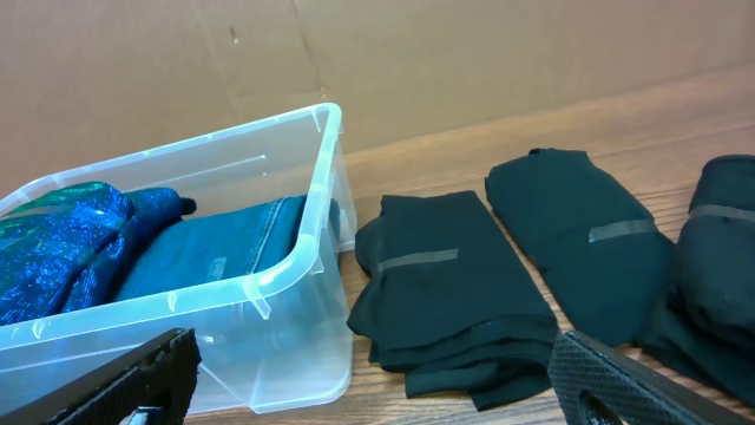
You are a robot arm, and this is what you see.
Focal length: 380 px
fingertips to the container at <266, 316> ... 0.127 m.
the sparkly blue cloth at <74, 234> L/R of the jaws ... Left.
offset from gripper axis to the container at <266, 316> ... 0.059 m to the left; 0.066 m down.
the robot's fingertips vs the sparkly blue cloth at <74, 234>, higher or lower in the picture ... Lower.
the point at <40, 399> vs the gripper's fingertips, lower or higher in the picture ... Lower.
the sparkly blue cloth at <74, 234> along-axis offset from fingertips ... 0.208 m.
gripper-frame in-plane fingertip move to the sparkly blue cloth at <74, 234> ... 0.253 m to the left; 0.079 m down.
